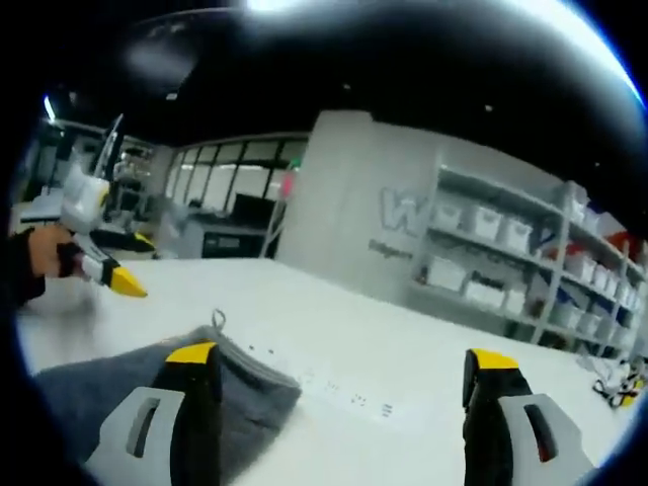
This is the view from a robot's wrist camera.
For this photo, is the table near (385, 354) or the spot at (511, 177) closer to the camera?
Closer: the table near (385, 354)
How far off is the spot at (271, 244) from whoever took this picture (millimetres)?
The depth is 2750 millimetres.
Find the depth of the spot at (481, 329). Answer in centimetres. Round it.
I'd say 205 centimetres.
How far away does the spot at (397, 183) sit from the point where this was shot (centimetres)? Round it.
Estimated at 247 centimetres.
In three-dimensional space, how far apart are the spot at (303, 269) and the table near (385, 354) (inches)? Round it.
Straight line: 94 inches.
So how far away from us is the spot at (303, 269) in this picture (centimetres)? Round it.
272 centimetres from the camera.
